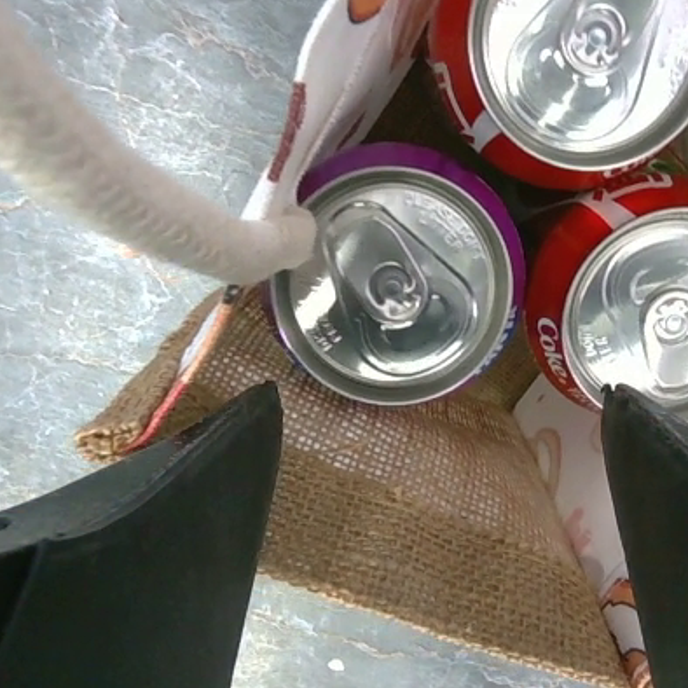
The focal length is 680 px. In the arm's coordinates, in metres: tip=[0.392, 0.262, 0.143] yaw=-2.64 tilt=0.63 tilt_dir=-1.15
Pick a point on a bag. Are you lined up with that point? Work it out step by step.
Bag: at (402, 502)
Spot straight below the gripper: (436, 392)
Gap right in the picture: about -0.008 m
Gap up in the picture: about -0.023 m
Picture right, in the arm's axes = (cos(yaw), sin(yaw)) = (cos(-2.64), sin(-2.64)) = (-0.877, -0.481)
Picture up, in the arm's axes = (-sin(yaw), cos(yaw)) = (0.481, -0.877)
Move = gap right * picture right + gap up * picture up = -0.008 * (-0.877, -0.481) + (-0.023) * (0.481, -0.877) = (-0.004, 0.024) m
Target = tip + move = (0.392, 0.262) + (-0.004, 0.024) = (0.388, 0.286) m
Length of the move = sqrt((-0.004)^2 + 0.024^2) = 0.024 m
Lined up (within 0.02 m)? 0.024 >= 0.02, so no
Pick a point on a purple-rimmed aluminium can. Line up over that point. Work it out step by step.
Purple-rimmed aluminium can: at (402, 306)
Spot straight below the gripper: (436, 392)
Gap right in the picture: about -0.007 m
Gap up in the picture: about 0.021 m
Picture right, in the arm's axes = (cos(yaw), sin(yaw)) = (cos(-2.64), sin(-2.64)) = (-0.877, -0.481)
Picture up, in the arm's axes = (-sin(yaw), cos(yaw)) = (0.481, -0.877)
Move = gap right * picture right + gap up * picture up = -0.007 * (-0.877, -0.481) + 0.021 * (0.481, -0.877) = (0.016, -0.015) m
Target = tip + move = (0.392, 0.262) + (0.016, -0.015) = (0.408, 0.247) m
Length of the move = sqrt(0.016^2 + (-0.015)^2) = 0.022 m
Lined up before moving (within 0.02 m)? 0.022 >= 0.02, so no
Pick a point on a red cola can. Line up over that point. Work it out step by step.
Red cola can: at (577, 32)
Spot straight below the gripper: (436, 392)
Gap right in the picture: about 0.029 m
Gap up in the picture: about 0.079 m
Picture right, in the arm's axes = (cos(yaw), sin(yaw)) = (cos(-2.64), sin(-2.64)) = (-0.877, -0.481)
Picture up, in the arm's axes = (-sin(yaw), cos(yaw)) = (0.481, -0.877)
Move = gap right * picture right + gap up * picture up = 0.029 * (-0.877, -0.481) + 0.079 * (0.481, -0.877) = (0.013, -0.083) m
Target = tip + move = (0.392, 0.262) + (0.013, -0.083) = (0.405, 0.179) m
Length of the move = sqrt(0.013^2 + (-0.083)^2) = 0.084 m
Lined up before moving (within 0.02 m)? 0.084 >= 0.02, so no
